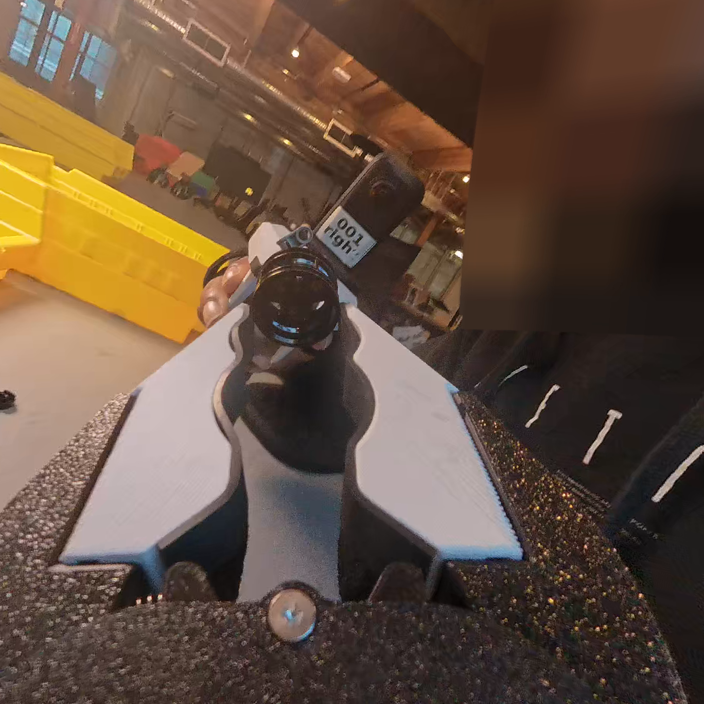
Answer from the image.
- Give me the difference in range between pixel <208, 197> and pixel <422, 377>, the first being farther. Round it.
- From the viewpoint, pixel <208, 197> is farther than pixel <422, 377> by approximately 388 centimetres.
- Give me the difference in range between pixel <582, 403> and the black spoked wheel near <291, 286>, the first being farther. Round it.
- From the viewpoint, pixel <582, 403> is farther than the black spoked wheel near <291, 286> by approximately 15 centimetres.
- Give me the difference in range between pixel <278, 340> and pixel <115, 538>, the first being farther. Round it.
- From the viewpoint, pixel <278, 340> is farther than pixel <115, 538> by approximately 9 centimetres.
